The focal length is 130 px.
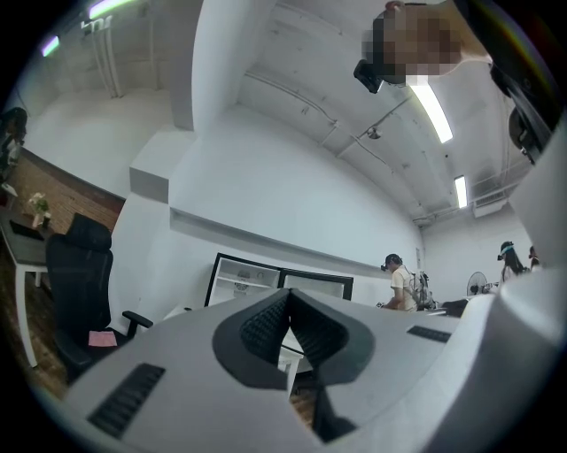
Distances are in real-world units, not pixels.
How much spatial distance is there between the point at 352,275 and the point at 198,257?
1.918m

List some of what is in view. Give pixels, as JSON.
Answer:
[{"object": "fridge", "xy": [244, 279]}]

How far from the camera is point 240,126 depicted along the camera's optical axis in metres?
1.380

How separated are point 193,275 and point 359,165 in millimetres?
2915

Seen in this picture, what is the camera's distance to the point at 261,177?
1.330 meters

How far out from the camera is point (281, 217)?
4.306ft

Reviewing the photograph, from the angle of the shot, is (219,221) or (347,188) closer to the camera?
(219,221)

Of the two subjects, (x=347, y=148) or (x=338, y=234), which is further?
(x=347, y=148)

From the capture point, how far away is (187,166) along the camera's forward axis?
954mm

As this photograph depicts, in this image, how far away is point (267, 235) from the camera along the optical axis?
1195 millimetres

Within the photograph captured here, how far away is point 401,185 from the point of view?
228.5cm

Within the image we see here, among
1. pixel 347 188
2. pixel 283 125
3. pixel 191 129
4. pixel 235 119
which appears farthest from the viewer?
pixel 347 188

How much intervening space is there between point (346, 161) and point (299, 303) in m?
2.664

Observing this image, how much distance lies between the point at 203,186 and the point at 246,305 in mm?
1255

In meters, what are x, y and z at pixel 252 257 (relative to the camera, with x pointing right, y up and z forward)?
(-0.319, -0.305, 1.247)

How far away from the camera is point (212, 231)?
3.757 feet

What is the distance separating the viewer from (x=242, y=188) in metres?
1.204

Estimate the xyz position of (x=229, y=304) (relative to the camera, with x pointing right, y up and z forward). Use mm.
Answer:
(-37, -52, 76)
